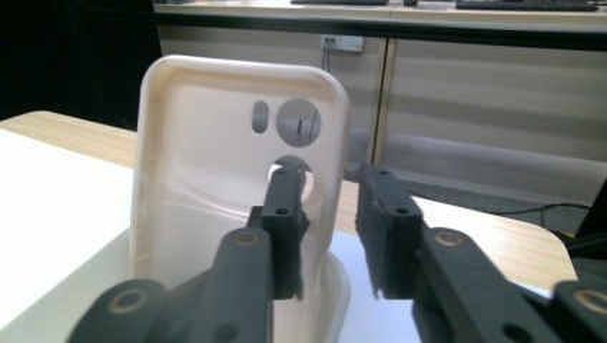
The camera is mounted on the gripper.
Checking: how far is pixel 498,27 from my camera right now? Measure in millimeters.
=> 754 millimeters.
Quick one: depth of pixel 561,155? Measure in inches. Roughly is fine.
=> 46 inches or so.
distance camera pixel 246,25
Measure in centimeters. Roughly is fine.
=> Estimated at 101 centimeters.
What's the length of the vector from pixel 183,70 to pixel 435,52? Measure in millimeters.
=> My estimate is 1233 millimeters.
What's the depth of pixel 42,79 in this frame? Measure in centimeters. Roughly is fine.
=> It's roughly 127 centimeters from the lens.
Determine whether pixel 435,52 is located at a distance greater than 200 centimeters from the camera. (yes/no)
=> no
